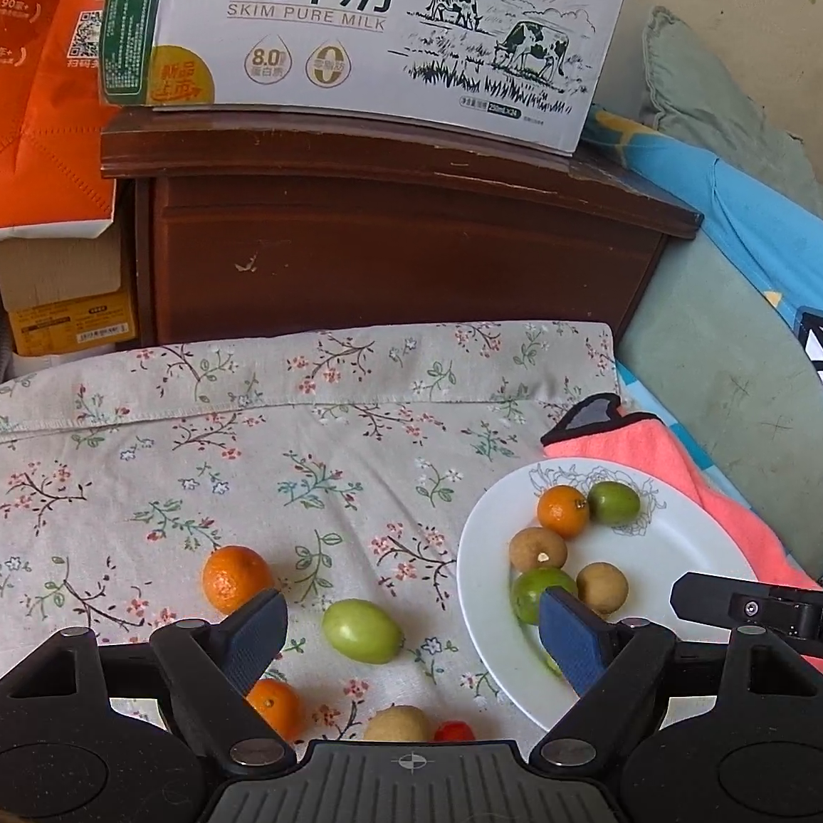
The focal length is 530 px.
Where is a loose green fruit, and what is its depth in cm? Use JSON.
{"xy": [361, 629], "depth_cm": 22.2}
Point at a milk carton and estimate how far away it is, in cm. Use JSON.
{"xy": [379, 41], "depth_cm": 27.3}
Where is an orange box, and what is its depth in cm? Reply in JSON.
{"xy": [22, 120], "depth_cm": 25.0}
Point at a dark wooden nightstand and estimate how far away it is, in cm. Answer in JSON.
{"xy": [384, 248], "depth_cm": 34.7}
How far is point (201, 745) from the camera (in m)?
0.063
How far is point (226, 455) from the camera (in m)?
0.305
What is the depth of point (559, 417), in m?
0.421
